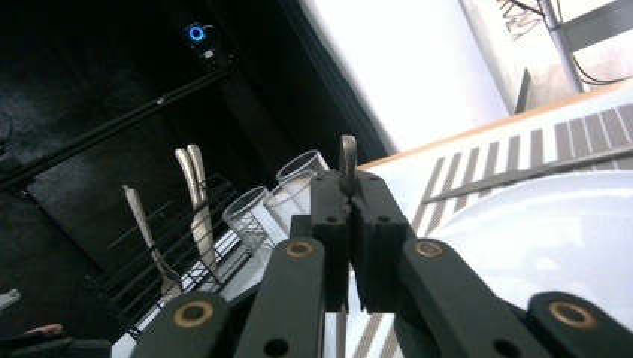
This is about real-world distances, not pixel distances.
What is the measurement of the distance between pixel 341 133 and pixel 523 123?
122.4cm

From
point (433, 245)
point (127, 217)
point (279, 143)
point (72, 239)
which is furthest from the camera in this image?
point (279, 143)

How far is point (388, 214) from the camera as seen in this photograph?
3.26 inches

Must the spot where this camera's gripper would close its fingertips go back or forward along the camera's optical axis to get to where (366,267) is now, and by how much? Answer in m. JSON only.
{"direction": "back", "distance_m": 0.031}

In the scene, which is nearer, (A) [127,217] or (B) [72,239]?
(B) [72,239]

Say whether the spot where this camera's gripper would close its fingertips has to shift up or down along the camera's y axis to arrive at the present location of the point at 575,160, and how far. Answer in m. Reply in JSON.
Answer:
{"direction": "up", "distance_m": 0.022}

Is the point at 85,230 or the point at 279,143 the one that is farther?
the point at 279,143

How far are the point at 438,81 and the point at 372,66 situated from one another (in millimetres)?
378

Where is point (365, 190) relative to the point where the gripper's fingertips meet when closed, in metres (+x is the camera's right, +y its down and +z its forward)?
(0.006, -0.003, -0.014)

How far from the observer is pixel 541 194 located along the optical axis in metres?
0.258

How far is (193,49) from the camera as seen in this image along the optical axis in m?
1.502

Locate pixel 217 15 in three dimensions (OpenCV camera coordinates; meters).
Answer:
(-0.455, -0.755, 1.497)

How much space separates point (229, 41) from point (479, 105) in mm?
1313

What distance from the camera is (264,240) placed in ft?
1.230

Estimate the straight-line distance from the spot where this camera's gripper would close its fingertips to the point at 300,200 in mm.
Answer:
196

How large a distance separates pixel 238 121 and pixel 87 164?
2.284ft

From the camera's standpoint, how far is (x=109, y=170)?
1193 millimetres

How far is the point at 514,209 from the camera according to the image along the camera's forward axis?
0.265m

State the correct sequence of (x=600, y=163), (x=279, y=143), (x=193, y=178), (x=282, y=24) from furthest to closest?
(x=279, y=143), (x=282, y=24), (x=193, y=178), (x=600, y=163)

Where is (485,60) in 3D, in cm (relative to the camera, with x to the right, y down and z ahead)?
(82.9, -57.3, 156.7)

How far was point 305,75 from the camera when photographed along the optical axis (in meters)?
1.518

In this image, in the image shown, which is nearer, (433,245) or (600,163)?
(433,245)

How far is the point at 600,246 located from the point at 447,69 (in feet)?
5.466

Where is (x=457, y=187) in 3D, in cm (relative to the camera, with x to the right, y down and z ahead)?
(15.8, 1.0, 36.0)

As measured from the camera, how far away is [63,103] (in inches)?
45.26

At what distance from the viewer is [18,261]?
3.229 ft

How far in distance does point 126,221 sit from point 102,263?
0.532ft
